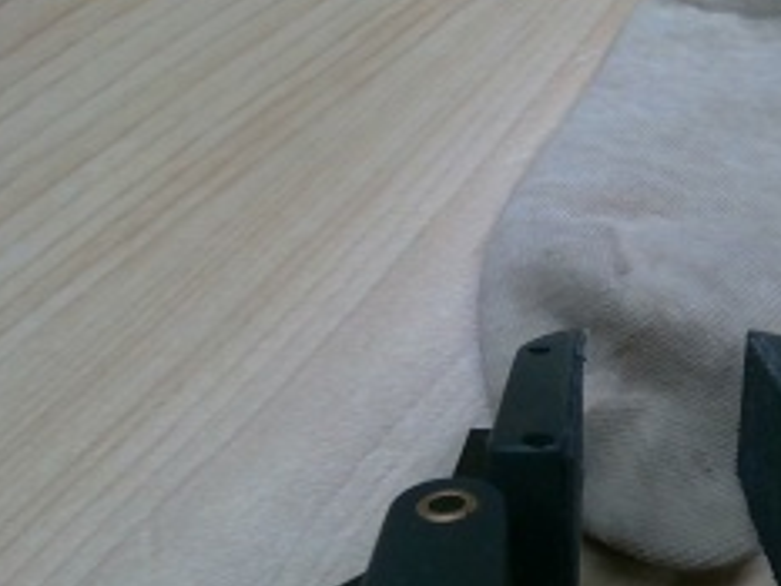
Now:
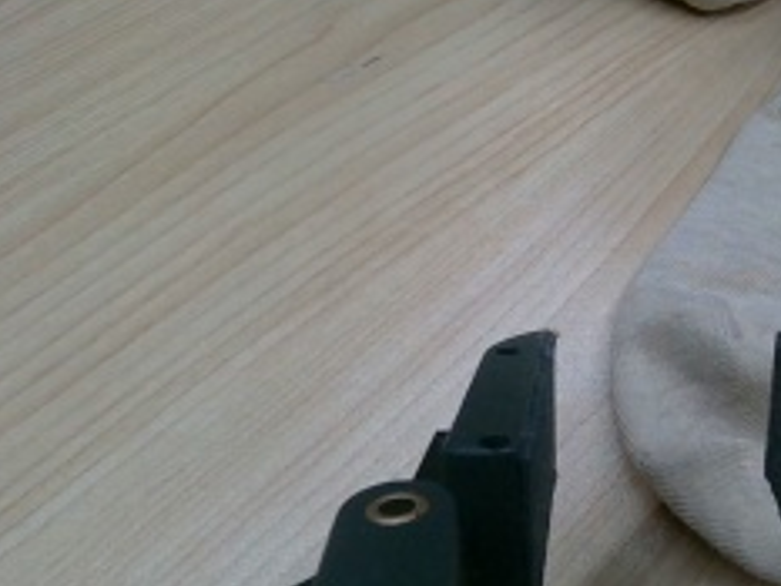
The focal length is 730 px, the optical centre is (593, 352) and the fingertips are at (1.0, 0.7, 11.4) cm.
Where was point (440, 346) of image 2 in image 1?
[271, 295]
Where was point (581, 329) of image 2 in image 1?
[439, 271]
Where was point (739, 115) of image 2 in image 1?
[626, 1]
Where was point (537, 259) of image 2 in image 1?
[385, 186]
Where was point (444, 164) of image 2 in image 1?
[274, 75]
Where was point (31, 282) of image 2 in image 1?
out of view
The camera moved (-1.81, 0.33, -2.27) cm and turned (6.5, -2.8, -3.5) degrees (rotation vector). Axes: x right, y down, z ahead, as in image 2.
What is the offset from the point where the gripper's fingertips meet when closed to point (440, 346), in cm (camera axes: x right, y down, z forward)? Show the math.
Same point in image 1: (271, 295)
Lens distortion: small
Without the rotation = (271, 295) rotated by (-6.5, 2.8, 3.5) degrees = (315, 360)
Parallax in x = 315 − 440 = -125 px
Pixels from centre = 315 − 593 = -278 px
Depth = (focal length × move right − pixels from centre × move ahead) / parallax = (730 × (-1.81) − (-278) × (-2.27)) / (-125) = (-1321.3 − 631.06) / (-125) = -1952.36 / (-125) = 15.6 cm
Right of the camera = (x − centre x) × depth / focal length = (440 − 593) × 15.6 / 730 = -3.3 cm
Down from the camera = (y − centre y) × depth / focal length = (346 − 352) × 15.6 / 730 = -0.1 cm
From the fingertips = (right, down, depth) − fingertips = (-3.3, -0.1, 15.6) − (1.0, 0.7, 11.4) = (-4.3, -0.8, 4.2) cm
Is that point where the fingertips would close? no
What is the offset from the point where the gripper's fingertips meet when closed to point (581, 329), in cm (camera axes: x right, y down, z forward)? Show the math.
Same point in image 1: (439, 271)
Lens distortion: small
Without the rotation = (439, 271) rotated by (-6.5, 2.8, 3.5) degrees = (479, 346)
Parallax in x = 479 − 581 = -102 px
Pixels from centre = 479 − 593 = -114 px
Depth = (focal length × move right − pixels from centre × move ahead) / parallax = (730 × (-1.81) − (-114) × (-2.27)) / (-102) = (-1321.3 − 258.78) / (-102) = -1580.08 / (-102) = 15.5 cm
Right of the camera = (x − centre x) × depth / focal length = (581 − 593) × 15.5 / 730 = -0.3 cm
Down from the camera = (y − centre y) × depth / focal length = (329 − 352) × 15.5 / 730 = -0.5 cm
From the fingertips = (right, down, depth) − fingertips = (-0.3, -0.5, 15.5) − (1.0, 0.7, 11.4) = (-1.3, -1.2, 4.1) cm
Is that point where the fingertips would close? no
